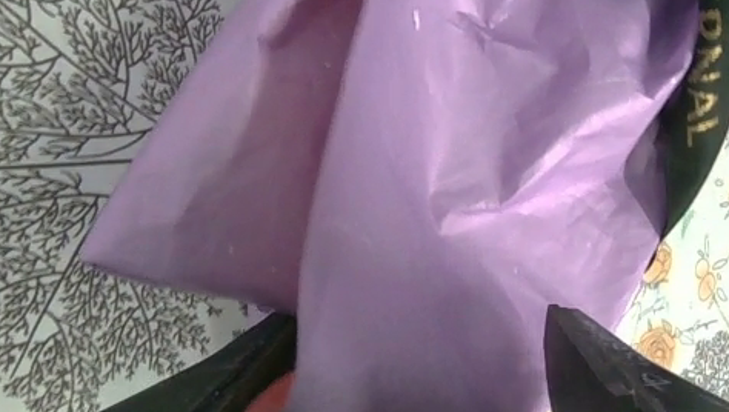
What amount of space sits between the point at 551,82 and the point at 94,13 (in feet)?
0.338

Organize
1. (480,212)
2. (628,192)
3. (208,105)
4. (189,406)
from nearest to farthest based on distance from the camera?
(189,406) < (208,105) < (480,212) < (628,192)

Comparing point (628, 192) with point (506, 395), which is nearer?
point (506, 395)

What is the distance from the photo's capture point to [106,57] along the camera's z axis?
0.150m

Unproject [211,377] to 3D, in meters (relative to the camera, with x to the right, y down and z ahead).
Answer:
(-0.022, 0.025, 0.099)

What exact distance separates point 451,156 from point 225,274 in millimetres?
57

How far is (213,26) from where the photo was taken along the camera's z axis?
16.0 centimetres

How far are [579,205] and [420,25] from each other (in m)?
0.063

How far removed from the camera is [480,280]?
150mm

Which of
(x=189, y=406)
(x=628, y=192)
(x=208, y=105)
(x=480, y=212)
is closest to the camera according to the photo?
(x=189, y=406)

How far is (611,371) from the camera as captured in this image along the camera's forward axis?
9.6 centimetres

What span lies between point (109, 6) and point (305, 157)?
54 mm

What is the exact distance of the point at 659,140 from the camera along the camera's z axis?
17.6 centimetres

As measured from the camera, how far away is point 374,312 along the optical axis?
5.28 inches

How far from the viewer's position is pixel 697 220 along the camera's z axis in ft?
0.854

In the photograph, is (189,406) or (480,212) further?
(480,212)

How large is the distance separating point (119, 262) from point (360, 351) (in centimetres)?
4.9

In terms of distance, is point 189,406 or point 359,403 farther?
point 359,403

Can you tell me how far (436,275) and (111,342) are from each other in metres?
0.076

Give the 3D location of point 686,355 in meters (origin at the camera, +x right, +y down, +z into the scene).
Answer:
(0.139, 0.064, 0.267)

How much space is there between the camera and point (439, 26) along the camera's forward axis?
15.2cm

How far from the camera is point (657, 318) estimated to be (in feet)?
0.833

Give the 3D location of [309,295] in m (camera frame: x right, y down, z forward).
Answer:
(-0.010, 0.018, 0.129)
